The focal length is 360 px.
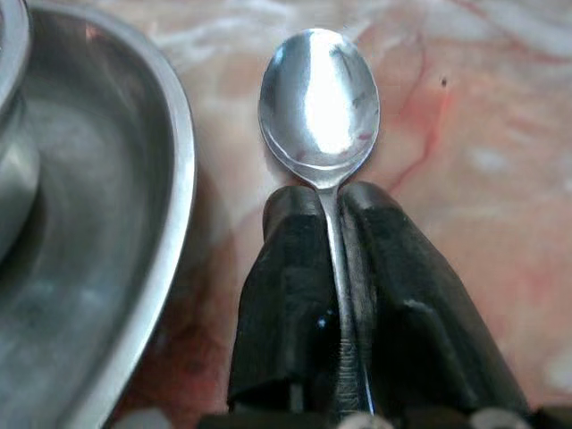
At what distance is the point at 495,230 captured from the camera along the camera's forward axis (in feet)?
0.348

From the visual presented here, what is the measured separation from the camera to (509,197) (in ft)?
0.365

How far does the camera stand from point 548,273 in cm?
9.6

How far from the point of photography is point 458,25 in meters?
0.149

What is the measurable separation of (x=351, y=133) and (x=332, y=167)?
0.012 m

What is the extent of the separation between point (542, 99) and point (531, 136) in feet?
0.054

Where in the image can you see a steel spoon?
(318, 94)

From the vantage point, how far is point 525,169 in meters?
0.116

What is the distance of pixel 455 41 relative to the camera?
0.146 metres

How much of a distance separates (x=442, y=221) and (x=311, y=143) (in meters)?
0.048

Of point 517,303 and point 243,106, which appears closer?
point 517,303

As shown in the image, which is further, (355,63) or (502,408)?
(355,63)

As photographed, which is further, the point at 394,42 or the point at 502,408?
the point at 394,42

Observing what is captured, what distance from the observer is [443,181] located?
0.385ft

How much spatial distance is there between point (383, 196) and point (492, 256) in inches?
1.78

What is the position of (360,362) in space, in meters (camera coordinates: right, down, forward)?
(0.016, 0.031, 0.072)

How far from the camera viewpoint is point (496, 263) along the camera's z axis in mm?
100

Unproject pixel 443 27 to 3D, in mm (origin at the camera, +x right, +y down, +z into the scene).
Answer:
(68, -77, 149)
